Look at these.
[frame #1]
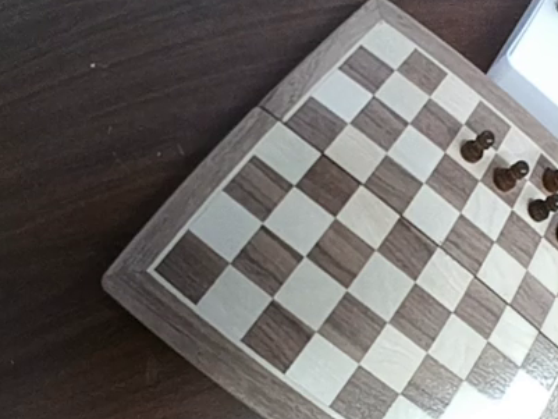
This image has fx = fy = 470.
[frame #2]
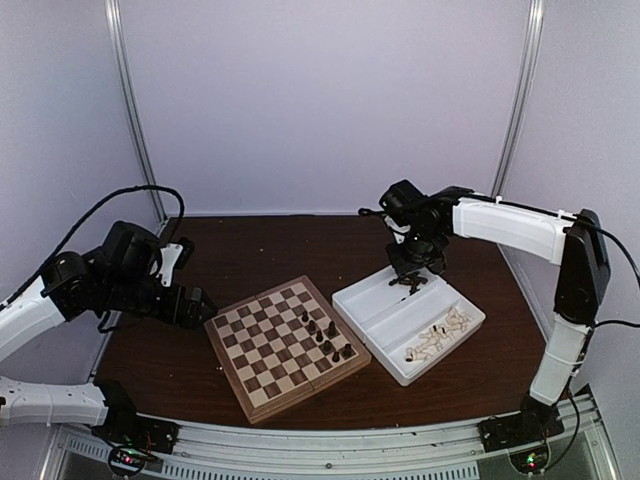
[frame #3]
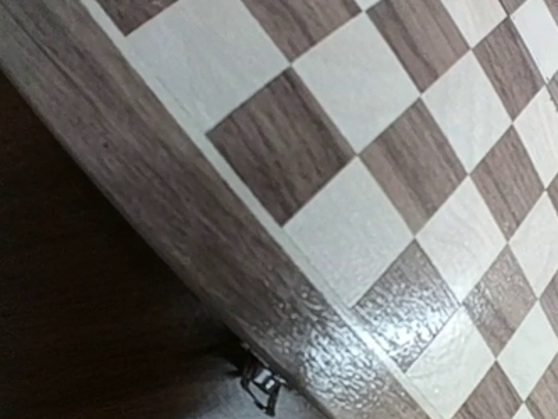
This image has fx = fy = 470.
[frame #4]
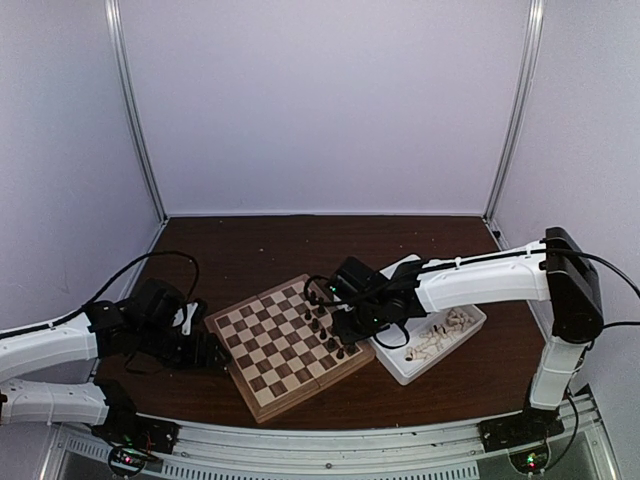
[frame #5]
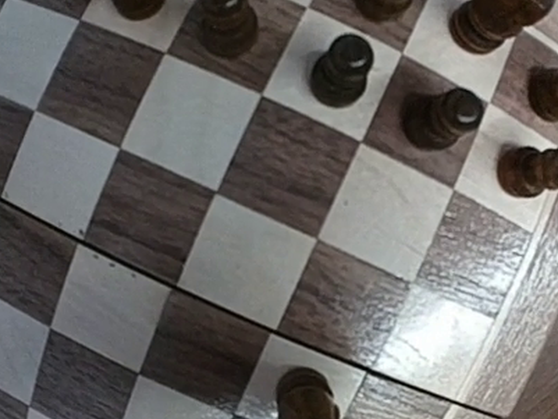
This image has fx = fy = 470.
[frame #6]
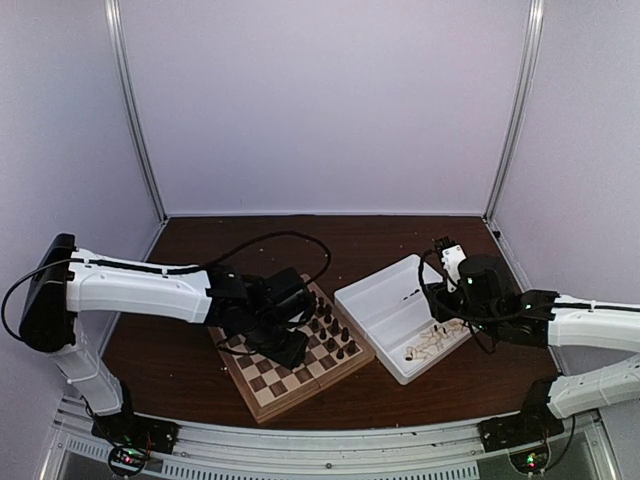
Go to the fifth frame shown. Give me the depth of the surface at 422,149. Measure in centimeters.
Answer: Approx. 12.8 centimeters
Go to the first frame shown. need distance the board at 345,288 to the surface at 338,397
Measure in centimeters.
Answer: Approx. 6.2 centimeters
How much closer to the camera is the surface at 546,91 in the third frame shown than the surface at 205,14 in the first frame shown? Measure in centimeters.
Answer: 17.9 centimeters
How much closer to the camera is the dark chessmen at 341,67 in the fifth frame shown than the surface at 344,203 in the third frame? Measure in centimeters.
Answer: 2.2 centimeters
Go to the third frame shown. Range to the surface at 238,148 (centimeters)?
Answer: Approx. 11.5 centimeters
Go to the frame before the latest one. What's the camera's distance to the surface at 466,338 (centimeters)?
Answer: Approx. 13.0 centimeters
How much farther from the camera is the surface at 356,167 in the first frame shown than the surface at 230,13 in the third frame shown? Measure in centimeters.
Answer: 17.2 centimeters
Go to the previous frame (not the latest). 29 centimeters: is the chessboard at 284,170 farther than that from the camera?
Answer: No
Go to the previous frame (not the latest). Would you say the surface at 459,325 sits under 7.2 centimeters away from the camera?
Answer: No
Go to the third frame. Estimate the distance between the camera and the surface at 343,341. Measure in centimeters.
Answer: Approx. 12.6 centimeters
